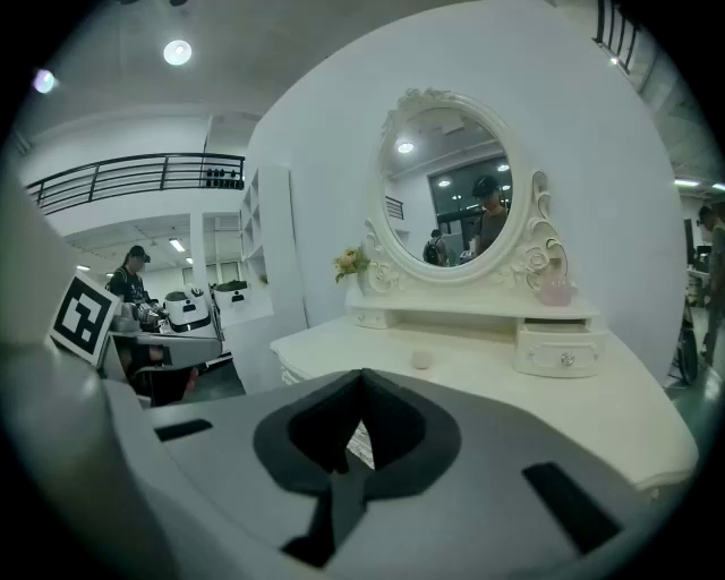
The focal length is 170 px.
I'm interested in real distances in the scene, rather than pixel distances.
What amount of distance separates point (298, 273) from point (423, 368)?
1.136m

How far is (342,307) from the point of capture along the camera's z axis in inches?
36.55

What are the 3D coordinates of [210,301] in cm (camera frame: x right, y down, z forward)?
(-220.7, 20.4, 200.9)

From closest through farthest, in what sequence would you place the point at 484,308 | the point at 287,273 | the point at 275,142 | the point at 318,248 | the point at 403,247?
the point at 484,308
the point at 403,247
the point at 318,248
the point at 287,273
the point at 275,142

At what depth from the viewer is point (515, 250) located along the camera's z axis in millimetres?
346

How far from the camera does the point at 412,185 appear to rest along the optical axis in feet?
1.773

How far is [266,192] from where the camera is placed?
104.6 centimetres

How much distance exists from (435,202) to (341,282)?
1.803 ft

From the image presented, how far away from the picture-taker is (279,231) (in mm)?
1131

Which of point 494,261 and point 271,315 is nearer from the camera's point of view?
point 494,261

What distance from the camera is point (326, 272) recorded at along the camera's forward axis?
3.219 ft

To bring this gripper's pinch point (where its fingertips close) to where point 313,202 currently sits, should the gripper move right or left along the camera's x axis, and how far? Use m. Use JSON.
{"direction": "left", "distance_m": 0.294}

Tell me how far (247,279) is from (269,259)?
848 millimetres

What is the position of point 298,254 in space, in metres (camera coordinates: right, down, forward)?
(-0.467, -0.249, 1.211)

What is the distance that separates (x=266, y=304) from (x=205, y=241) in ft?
7.775

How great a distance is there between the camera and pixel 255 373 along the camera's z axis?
3.288 feet

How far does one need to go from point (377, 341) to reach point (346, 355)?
0.105 metres

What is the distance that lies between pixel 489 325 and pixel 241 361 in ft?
4.387

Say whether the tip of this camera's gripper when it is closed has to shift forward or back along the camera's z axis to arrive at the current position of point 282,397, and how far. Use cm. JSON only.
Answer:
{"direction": "back", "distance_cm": 3.7}

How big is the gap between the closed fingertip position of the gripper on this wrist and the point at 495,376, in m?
0.294

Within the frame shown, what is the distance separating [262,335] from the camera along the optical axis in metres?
1.053

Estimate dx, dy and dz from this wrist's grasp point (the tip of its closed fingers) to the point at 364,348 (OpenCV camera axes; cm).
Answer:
(1.4, 11.2, 34.4)

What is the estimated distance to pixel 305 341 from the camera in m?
0.555

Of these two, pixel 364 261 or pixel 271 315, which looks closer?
pixel 364 261

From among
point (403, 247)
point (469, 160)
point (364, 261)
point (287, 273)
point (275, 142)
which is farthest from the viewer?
point (275, 142)

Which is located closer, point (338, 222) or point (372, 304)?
point (372, 304)

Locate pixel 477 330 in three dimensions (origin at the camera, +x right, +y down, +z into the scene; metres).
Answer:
(0.329, 0.120, 0.425)
